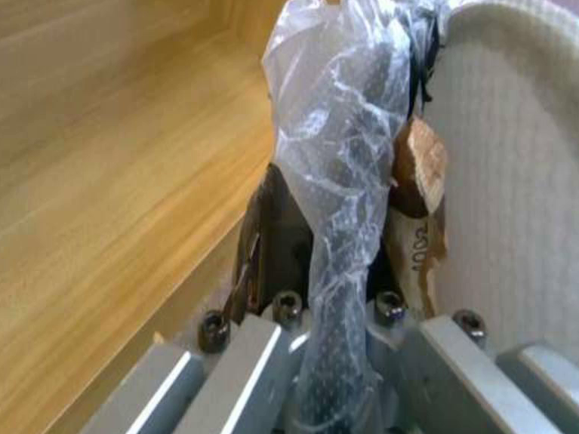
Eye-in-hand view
[INFO] pixel (321, 266) distance to camera (cm): 11.0
[INFO] pixel (522, 143) to the slipper located at (538, 210) straight line (cm): 1.5
[INFO] deeper object, pixel (130, 140) vs the slipper located at (538, 210): pixel (130, 140)
